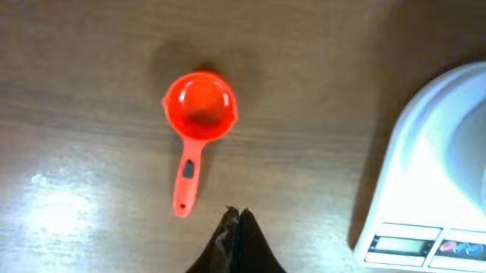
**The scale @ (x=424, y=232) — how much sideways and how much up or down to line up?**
Getting the TCP in line with the scale takes 19cm to the right and 13cm down.

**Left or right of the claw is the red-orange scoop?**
From the hand's current position, the red-orange scoop is to the left.

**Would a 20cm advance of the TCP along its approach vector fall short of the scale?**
no

